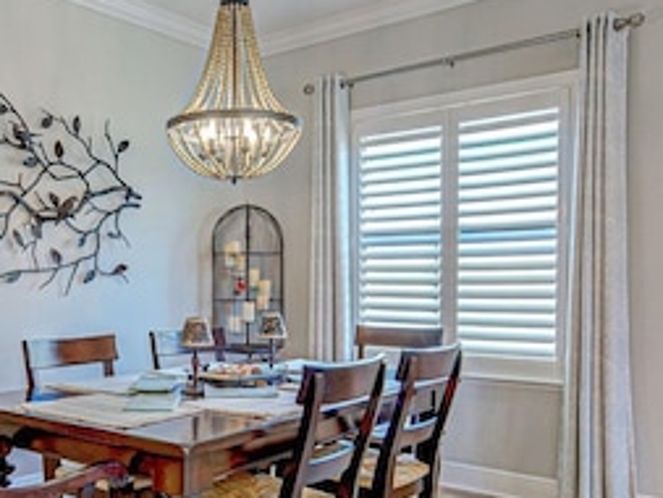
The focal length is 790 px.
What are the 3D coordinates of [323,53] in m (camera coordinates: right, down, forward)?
(-0.09, -1.13, 4.93)

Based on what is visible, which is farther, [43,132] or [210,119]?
[43,132]

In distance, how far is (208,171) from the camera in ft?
9.57

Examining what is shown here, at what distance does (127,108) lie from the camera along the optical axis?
4382 millimetres

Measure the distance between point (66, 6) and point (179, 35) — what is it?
2.73 ft

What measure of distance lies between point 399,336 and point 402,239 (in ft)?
3.19

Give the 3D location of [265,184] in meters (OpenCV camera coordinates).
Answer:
(-0.44, -0.39, 5.09)

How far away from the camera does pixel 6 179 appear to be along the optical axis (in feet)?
12.0

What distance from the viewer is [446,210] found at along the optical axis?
14.5 feet

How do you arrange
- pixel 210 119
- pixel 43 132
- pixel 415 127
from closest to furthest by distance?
1. pixel 210 119
2. pixel 43 132
3. pixel 415 127

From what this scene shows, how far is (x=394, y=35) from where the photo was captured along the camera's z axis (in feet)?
15.4

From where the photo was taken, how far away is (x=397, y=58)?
4648 millimetres

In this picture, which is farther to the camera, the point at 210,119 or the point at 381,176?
the point at 381,176

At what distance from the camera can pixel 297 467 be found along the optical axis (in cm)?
212

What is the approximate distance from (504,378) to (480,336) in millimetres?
247

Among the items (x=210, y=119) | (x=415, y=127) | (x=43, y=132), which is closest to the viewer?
(x=210, y=119)

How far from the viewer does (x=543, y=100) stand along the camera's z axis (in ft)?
13.8

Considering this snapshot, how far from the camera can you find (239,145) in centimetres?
282

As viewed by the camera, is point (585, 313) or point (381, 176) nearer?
point (585, 313)

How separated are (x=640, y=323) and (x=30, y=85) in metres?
3.11

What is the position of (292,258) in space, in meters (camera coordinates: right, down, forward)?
(-0.27, 0.07, 4.97)

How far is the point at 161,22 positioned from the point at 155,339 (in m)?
2.09

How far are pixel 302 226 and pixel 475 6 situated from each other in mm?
1489
